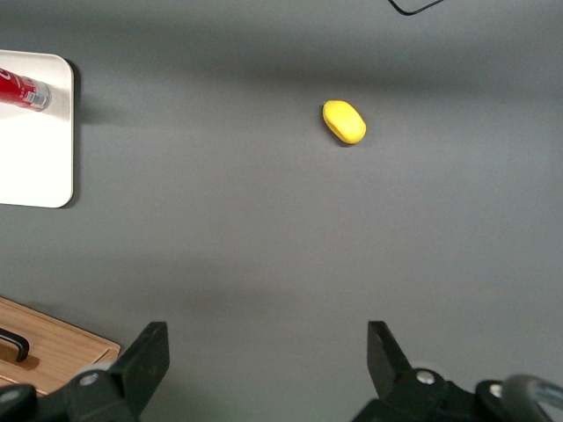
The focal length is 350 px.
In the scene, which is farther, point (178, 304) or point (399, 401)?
point (178, 304)

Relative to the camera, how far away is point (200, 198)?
580 millimetres

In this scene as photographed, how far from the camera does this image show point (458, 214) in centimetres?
59.7

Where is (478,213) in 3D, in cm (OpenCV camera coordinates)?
(32.8, 0.8, 59.9)

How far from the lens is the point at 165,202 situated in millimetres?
580

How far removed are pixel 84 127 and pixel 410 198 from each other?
0.54 m

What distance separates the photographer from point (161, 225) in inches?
23.08

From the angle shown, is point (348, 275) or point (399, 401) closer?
point (399, 401)

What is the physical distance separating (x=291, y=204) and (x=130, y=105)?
0.982ft

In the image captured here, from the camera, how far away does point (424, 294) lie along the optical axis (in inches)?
24.56

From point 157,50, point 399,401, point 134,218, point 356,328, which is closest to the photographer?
point 399,401

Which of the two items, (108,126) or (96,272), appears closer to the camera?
(108,126)

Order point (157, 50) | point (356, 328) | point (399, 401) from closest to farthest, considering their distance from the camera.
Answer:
point (399, 401) → point (157, 50) → point (356, 328)

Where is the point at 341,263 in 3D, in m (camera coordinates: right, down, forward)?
(0.095, 0.096, 0.608)

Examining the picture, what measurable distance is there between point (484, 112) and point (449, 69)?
9.2cm

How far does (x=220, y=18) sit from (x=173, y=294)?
0.45m

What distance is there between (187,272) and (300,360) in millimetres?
261

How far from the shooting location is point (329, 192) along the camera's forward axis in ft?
1.92

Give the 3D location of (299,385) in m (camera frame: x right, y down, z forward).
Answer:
(0.023, 0.328, 0.649)

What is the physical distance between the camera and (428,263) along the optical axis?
613 millimetres

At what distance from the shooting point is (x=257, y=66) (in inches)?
21.54

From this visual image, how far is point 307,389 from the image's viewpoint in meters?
0.65

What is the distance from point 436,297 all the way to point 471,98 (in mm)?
344
